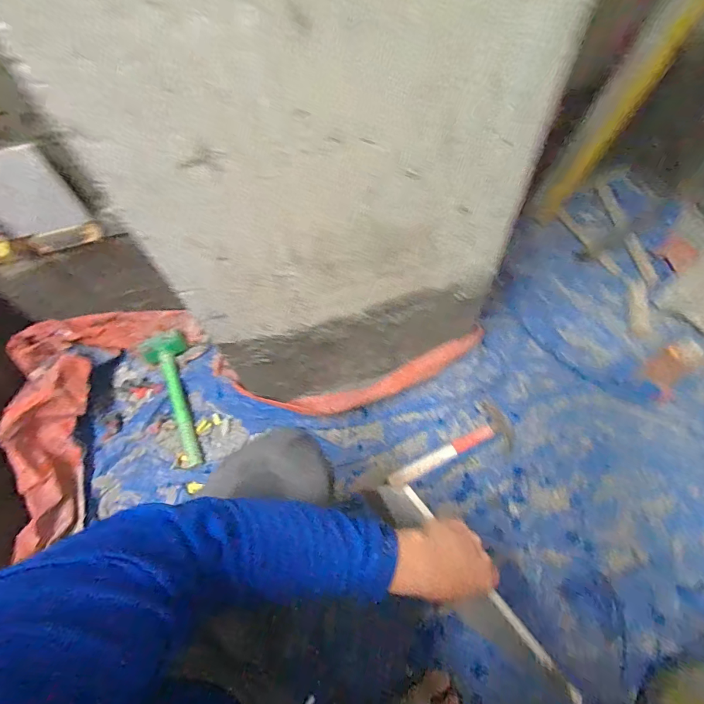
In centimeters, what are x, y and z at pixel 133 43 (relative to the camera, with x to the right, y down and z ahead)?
(-17.5, -24.7, 31.5)

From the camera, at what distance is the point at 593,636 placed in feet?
2.299

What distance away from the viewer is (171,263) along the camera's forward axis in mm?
498

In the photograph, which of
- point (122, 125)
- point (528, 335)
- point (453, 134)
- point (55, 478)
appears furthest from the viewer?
point (528, 335)

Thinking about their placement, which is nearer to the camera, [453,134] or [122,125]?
[122,125]

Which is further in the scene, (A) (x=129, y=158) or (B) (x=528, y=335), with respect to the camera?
(B) (x=528, y=335)

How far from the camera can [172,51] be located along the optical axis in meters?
0.325

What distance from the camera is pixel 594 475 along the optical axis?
83.7cm

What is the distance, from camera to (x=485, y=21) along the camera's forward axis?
36.5 centimetres

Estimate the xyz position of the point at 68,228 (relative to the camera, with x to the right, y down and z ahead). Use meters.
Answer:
(-0.535, -0.232, 0.740)

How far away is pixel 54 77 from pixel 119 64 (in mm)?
52

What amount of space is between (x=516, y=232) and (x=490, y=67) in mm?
873

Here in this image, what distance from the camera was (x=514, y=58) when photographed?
1.308 feet

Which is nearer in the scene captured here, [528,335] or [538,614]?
[538,614]

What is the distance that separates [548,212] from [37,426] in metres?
1.367

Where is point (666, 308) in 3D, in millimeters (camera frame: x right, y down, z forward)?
(809, -112, 1011)

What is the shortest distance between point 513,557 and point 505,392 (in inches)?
13.55

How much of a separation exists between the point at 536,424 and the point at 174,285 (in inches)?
31.40

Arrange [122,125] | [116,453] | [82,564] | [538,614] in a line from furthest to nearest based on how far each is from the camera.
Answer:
[116,453] → [538,614] → [122,125] → [82,564]

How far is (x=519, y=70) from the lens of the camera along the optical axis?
0.409 m

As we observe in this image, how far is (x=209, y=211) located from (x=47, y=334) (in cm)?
67.4

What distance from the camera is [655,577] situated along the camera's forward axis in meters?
0.743

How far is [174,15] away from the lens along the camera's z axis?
1.006 feet
